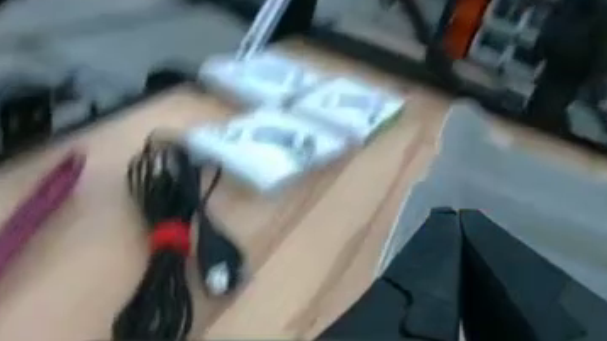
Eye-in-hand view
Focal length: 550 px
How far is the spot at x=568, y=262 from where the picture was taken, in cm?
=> Depth: 34.3 centimeters.
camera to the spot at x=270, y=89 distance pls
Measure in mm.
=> 551 millimeters or so.
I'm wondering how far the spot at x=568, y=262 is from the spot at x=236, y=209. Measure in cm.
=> It's about 23.2 centimeters.
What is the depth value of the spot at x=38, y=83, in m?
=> I'd estimate 0.392 meters.
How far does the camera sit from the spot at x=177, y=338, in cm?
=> That's 27.5 centimeters.
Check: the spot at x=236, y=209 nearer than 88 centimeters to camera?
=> Yes.
